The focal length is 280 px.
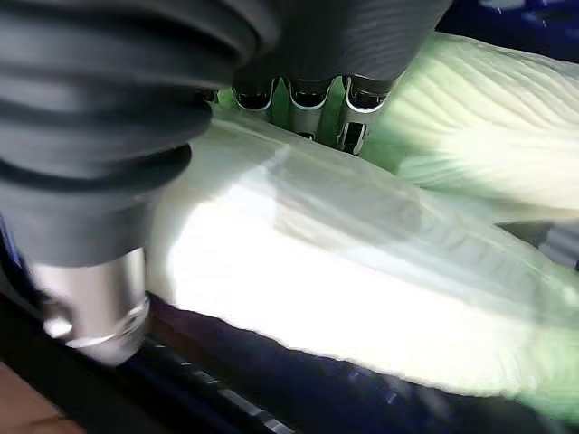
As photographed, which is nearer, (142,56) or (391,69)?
(142,56)

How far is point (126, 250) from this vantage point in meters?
0.070

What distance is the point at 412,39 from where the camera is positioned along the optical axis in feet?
0.231

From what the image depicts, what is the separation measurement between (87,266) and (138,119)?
0.039 meters

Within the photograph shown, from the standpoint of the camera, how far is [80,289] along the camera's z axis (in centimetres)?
7.1

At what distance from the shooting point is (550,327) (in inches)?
4.22

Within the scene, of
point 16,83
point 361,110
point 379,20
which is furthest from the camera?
point 361,110

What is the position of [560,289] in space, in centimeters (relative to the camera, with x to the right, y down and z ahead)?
(11.0, 2.3, 11.0)

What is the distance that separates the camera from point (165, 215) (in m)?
0.080

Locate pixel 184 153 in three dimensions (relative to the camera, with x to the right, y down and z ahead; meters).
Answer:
(-0.022, -0.019, 0.069)

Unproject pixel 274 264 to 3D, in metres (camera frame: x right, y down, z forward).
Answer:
(0.000, 0.010, 0.082)

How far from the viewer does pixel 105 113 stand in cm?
4.6

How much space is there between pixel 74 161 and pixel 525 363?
15.6 cm

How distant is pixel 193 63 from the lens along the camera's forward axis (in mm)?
49

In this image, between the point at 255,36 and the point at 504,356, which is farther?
the point at 504,356

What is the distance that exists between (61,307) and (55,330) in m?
0.011

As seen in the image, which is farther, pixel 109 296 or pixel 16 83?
pixel 109 296

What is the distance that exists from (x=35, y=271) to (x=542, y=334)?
16.4cm

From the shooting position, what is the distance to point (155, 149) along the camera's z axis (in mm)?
56

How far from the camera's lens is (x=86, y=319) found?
0.254 feet

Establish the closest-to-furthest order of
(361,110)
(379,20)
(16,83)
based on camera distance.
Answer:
(16,83) < (379,20) < (361,110)

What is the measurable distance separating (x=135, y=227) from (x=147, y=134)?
2.5 cm
